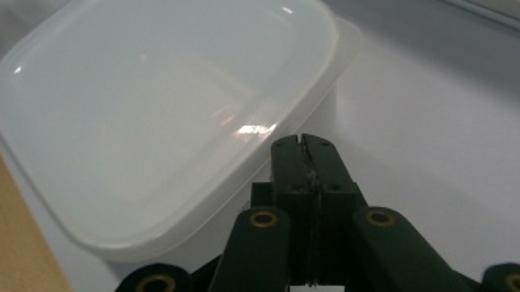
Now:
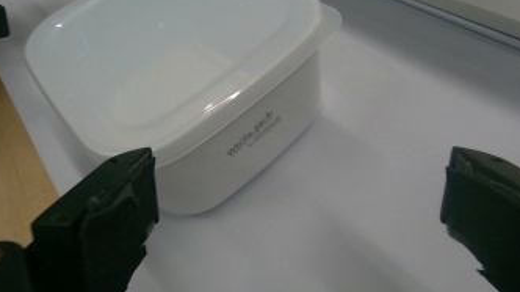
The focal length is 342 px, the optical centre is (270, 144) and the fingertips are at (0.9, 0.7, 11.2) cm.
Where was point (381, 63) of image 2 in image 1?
[395, 66]
